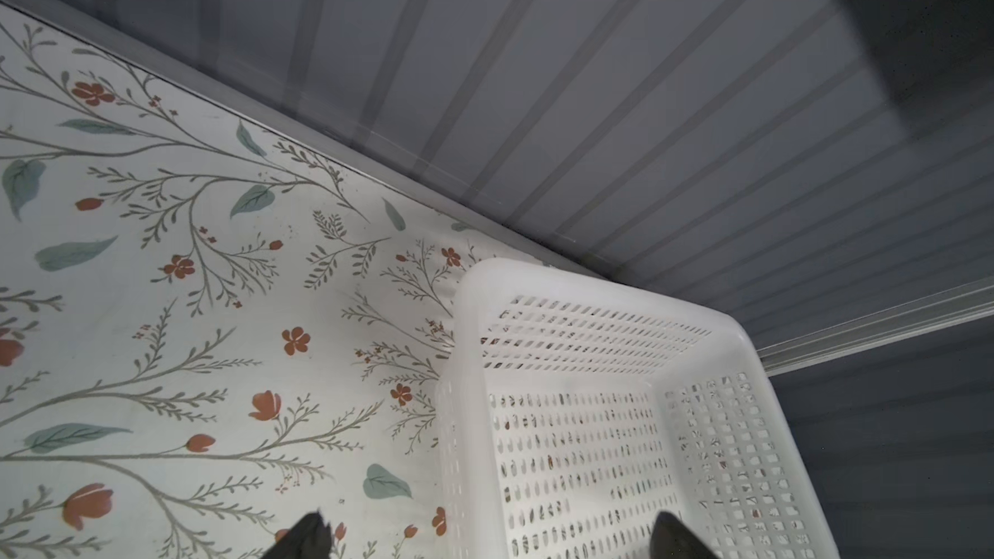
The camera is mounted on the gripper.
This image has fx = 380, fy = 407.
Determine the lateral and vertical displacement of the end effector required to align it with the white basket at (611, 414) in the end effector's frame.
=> 4.9 in right, 6.3 in down
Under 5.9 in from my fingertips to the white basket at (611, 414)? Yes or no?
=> No
